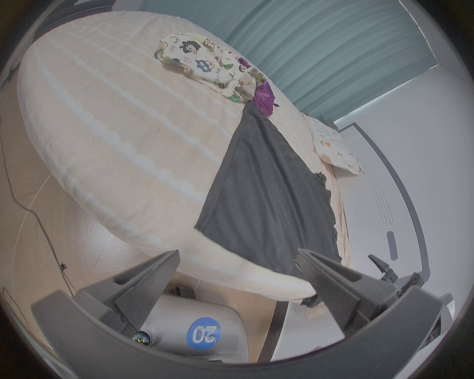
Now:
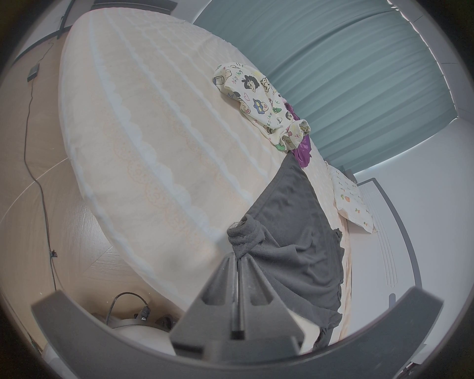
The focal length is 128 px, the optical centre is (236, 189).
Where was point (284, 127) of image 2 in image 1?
[236, 79]
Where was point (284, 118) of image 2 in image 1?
[237, 72]
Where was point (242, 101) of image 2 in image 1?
[182, 65]
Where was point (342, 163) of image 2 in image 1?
[320, 113]
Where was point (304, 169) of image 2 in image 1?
[269, 117]
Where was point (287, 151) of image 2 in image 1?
[246, 101]
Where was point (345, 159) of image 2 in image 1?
[322, 108]
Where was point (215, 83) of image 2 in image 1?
[157, 57]
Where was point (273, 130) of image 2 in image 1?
[225, 85]
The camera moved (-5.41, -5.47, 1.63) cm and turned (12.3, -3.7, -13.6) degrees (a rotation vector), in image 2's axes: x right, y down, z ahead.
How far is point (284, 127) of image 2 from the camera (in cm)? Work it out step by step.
In image 1: (236, 79)
Lens distortion: too large to triangulate
Depth: about 34.9 cm
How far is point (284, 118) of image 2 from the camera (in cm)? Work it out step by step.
In image 1: (237, 72)
Lens distortion: too large to triangulate
Depth: about 39.5 cm
